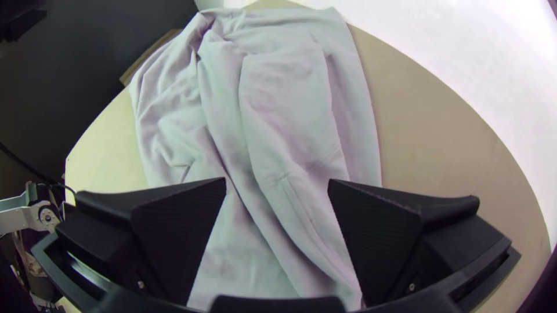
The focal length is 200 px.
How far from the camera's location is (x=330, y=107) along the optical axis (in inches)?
9.44

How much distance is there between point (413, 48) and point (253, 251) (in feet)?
1.256

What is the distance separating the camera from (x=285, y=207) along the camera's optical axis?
0.187m

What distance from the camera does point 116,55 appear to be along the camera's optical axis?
3.015ft

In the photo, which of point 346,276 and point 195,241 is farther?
point 346,276

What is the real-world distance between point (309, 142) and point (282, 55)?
0.502 feet

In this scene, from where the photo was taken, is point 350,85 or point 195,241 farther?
point 350,85

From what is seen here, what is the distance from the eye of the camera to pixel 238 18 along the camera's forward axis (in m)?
0.380

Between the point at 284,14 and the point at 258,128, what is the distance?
0.948 feet

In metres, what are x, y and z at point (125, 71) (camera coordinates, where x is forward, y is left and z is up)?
(1.022, 1.044, 0.420)

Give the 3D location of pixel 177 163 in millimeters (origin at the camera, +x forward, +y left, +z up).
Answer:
(237, 131, -42)

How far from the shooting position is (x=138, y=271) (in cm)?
4.0

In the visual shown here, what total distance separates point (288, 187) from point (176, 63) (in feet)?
1.014

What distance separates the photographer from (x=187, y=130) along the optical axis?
262 millimetres

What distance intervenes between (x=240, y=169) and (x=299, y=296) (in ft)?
0.500

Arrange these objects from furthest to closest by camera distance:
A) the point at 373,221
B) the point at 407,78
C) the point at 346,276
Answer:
the point at 407,78
the point at 346,276
the point at 373,221

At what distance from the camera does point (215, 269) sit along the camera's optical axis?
166mm

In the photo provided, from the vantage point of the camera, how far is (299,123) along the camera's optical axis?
0.773 ft

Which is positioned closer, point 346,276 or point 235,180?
point 346,276

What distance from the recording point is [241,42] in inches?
13.58

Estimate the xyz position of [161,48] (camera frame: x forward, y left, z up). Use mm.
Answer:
(371, 265, 191)

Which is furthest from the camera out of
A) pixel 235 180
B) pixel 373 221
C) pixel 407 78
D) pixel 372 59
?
pixel 372 59

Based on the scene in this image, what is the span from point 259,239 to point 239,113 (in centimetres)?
15.4
